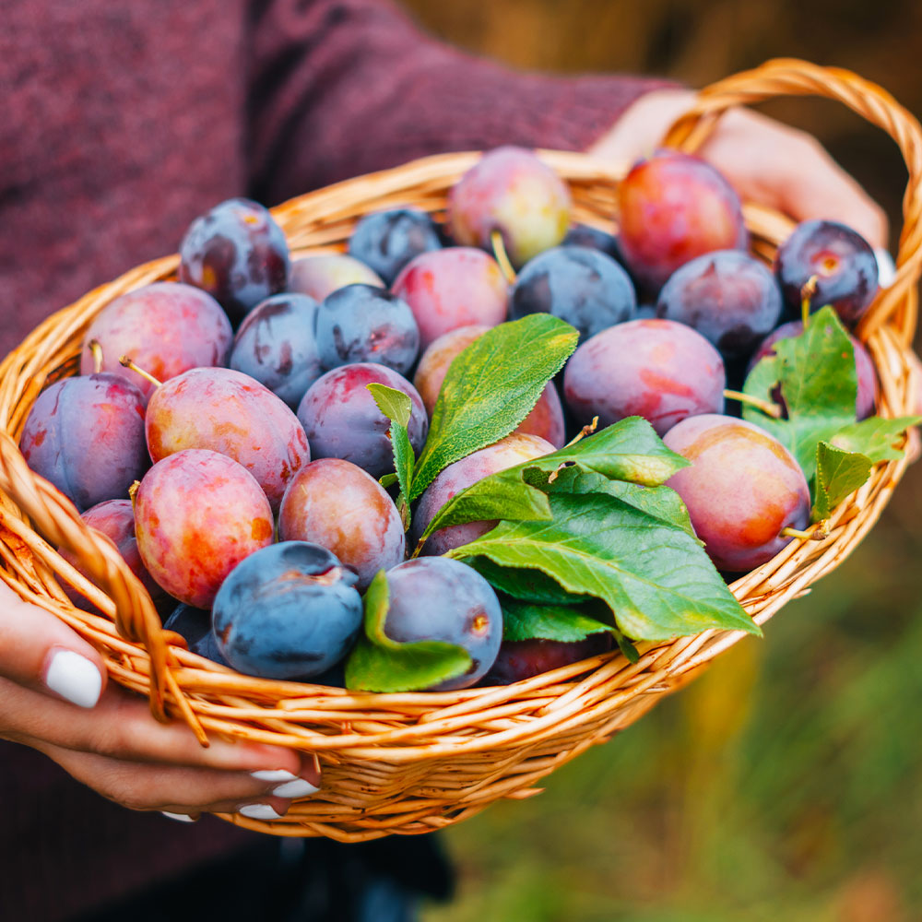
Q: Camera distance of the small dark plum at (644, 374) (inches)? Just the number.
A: 14.6
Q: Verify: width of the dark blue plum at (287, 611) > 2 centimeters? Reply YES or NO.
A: YES
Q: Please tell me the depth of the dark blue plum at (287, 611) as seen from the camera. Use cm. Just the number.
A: 29.3
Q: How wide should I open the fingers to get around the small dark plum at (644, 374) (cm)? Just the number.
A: 3.5
